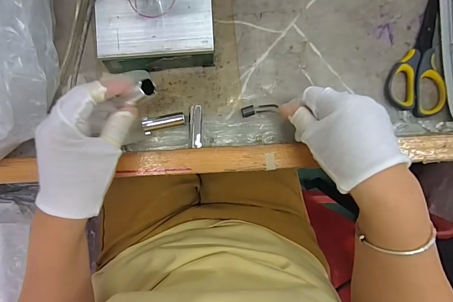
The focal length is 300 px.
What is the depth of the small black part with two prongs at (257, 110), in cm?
34.8
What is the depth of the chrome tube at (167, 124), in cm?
35.1
